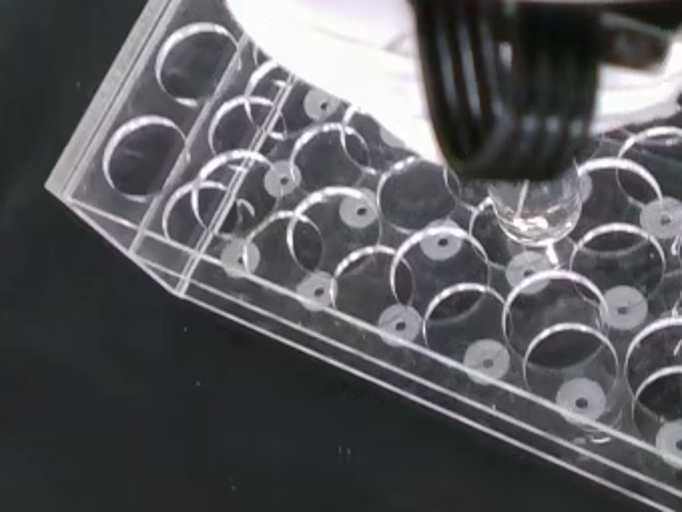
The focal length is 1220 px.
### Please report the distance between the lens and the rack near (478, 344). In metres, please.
The rack near (478, 344) sits about 0.295 m away.

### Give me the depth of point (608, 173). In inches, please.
I'd estimate 11.7 in.

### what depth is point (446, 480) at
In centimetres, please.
29.0 cm from the camera.

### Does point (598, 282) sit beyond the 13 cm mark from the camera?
yes

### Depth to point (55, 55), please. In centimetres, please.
Maybe 35.7 cm.

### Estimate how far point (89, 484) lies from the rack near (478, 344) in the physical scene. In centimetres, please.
About 10.5 cm.

